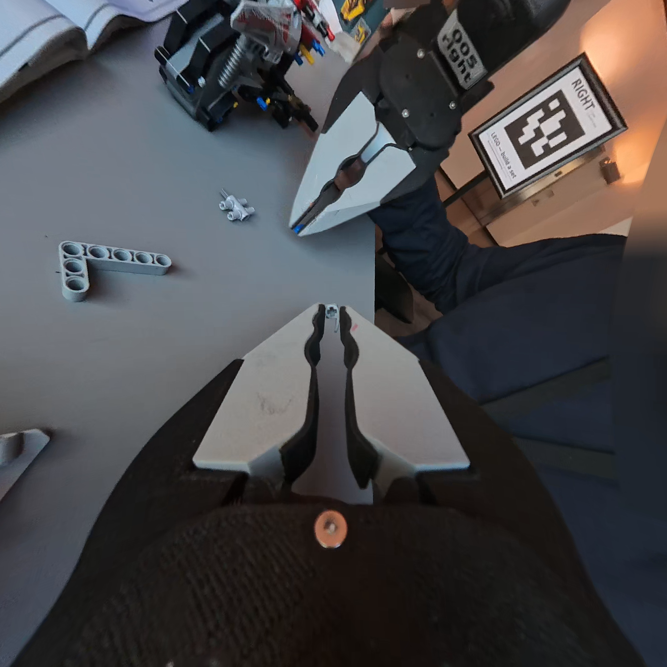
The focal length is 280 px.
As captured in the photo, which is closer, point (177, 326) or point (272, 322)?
point (177, 326)

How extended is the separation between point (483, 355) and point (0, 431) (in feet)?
0.989

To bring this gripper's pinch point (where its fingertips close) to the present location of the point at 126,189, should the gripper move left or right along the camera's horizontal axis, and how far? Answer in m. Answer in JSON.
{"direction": "left", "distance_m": 0.108}

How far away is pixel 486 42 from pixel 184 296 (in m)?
0.225

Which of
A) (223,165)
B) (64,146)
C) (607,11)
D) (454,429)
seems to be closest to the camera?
(454,429)

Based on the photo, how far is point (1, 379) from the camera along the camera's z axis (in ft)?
0.298

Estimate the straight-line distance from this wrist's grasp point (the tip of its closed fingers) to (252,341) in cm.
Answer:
5.1

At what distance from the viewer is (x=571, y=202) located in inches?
172.78

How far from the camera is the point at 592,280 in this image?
264 mm

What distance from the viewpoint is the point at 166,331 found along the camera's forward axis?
131 millimetres

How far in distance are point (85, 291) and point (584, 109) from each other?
1.182 meters

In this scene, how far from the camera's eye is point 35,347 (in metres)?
0.099

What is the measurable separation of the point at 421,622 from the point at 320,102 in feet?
1.710

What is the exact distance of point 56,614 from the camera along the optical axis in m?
0.043

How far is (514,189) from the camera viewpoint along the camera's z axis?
86.3 cm

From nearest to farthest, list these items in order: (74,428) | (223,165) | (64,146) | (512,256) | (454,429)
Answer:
(454,429)
(74,428)
(64,146)
(223,165)
(512,256)

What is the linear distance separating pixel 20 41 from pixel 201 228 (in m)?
0.097

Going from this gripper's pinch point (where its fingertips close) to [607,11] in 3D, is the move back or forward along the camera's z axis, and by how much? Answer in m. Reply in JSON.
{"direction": "forward", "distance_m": 3.192}

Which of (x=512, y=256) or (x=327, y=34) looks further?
(x=512, y=256)

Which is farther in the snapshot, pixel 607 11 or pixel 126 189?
pixel 607 11

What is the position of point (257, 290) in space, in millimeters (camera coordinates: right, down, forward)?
(-49, -27, 179)

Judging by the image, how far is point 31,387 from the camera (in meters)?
0.094

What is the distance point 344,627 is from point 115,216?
176mm

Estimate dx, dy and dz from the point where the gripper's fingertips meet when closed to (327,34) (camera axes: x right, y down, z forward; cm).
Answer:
(-0.4, -21.4, 6.3)

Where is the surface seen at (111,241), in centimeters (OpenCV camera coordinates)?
(-10.4, -4.3, 13.1)

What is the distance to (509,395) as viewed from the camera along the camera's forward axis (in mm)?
235

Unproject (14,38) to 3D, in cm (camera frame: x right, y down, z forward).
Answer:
(-13.7, -12.7, 12.0)
